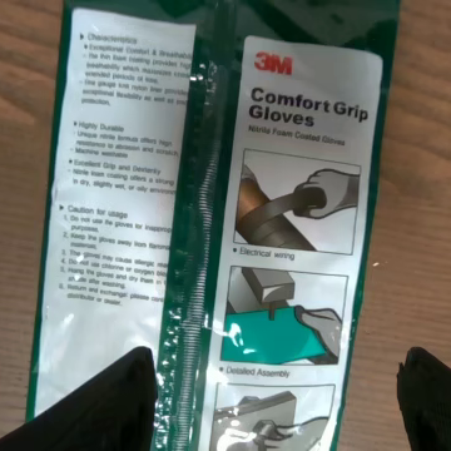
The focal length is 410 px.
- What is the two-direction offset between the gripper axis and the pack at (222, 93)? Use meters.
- left by 0.022 m / up by 0.048 m
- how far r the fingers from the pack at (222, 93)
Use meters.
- 0.113 m
